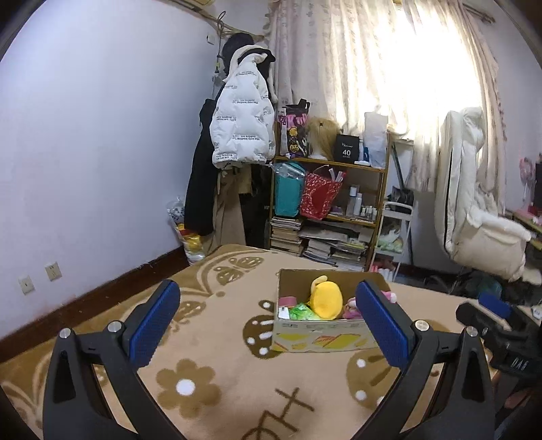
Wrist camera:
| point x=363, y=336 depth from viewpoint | 0.331 m |
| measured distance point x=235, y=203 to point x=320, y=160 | 0.595 m |
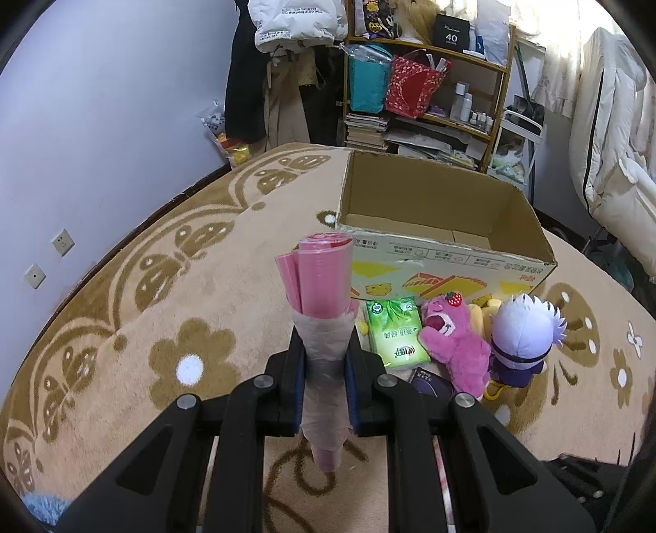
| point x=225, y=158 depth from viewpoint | 1.246 m |
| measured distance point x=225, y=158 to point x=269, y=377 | 1.435 m |
